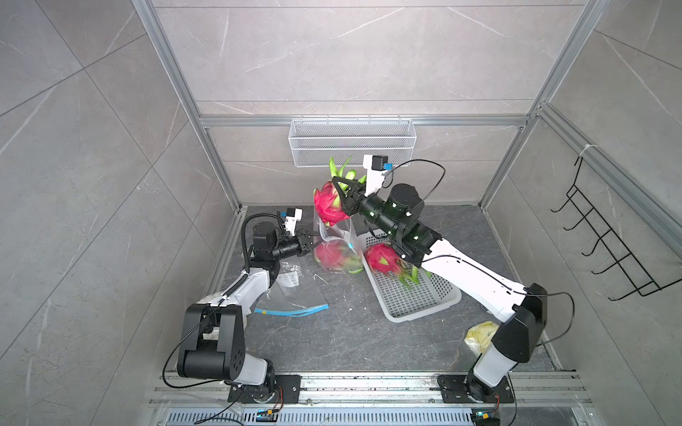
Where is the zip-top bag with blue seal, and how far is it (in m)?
(294, 293), 0.943 m
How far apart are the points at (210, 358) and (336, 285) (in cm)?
56.4
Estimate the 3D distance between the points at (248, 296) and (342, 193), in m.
0.31
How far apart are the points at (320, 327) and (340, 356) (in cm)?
11.2
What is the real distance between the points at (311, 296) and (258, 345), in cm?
22.7
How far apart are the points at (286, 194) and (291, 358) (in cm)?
71.1
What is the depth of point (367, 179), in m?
0.57
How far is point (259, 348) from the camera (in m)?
0.83
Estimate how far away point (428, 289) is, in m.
0.95
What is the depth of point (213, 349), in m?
0.45
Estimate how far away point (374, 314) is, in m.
0.89
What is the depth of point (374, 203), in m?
0.58
